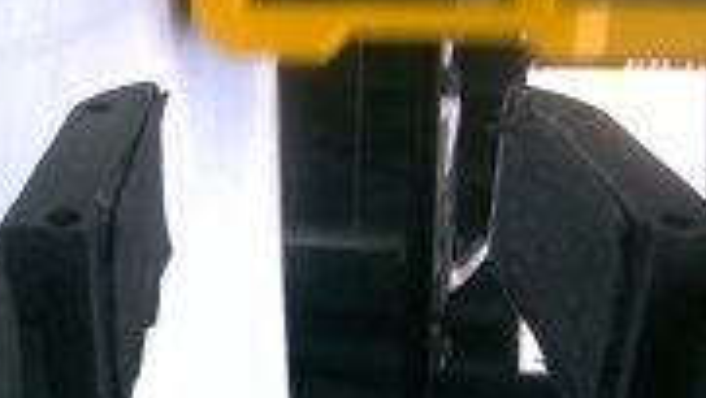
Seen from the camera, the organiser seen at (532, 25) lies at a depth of 253 millimetres.
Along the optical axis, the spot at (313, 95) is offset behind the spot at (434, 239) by 450 millimetres.
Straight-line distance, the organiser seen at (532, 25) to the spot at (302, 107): 1513 millimetres.
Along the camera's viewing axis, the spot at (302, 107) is 1752 millimetres out.
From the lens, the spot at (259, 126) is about 395 millimetres away.
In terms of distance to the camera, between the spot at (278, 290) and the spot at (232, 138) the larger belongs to the spot at (278, 290).
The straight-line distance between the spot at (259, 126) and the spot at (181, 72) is 113 millimetres.
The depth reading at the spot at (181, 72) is 283 millimetres.
